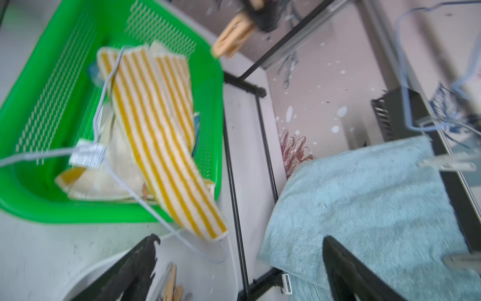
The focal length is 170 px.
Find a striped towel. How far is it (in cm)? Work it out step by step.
Pixel: (141, 98)
Opposite edges: (122, 57), (198, 235)
Size in the image = sqrt((198 - 122)^2 + (235 - 57)^2) = 194 px
Actual size: about 30.6 cm
Distance = focal length * actual size / size in the image = 170 * 30.6 / 194 = 26.8 cm
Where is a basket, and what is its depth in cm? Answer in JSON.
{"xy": [47, 111], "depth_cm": 21.2}
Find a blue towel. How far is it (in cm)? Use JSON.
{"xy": [361, 196], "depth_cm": 33.6}
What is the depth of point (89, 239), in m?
0.245
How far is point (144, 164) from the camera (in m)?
0.259
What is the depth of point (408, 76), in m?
0.445
